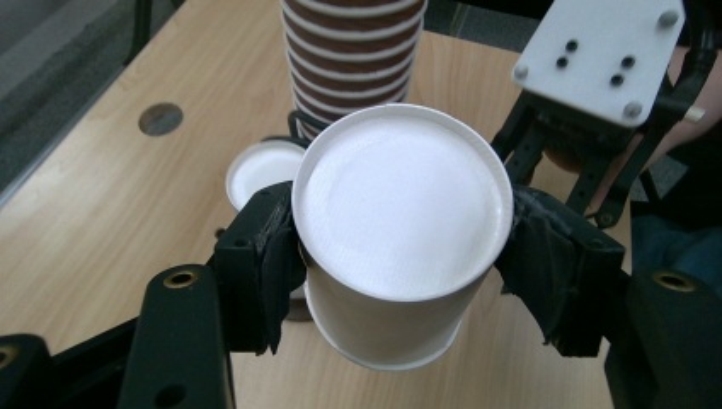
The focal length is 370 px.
is the cup at (401, 215) nearer to camera compared to the surface at (48, 336)
Reply YES or NO.
YES
Who's farther from the camera here, the surface at (179, 138) or the surface at (416, 292)?
the surface at (179, 138)
camera to the surface at (615, 40) distance pls
I need it in inches.
around 6.0 inches
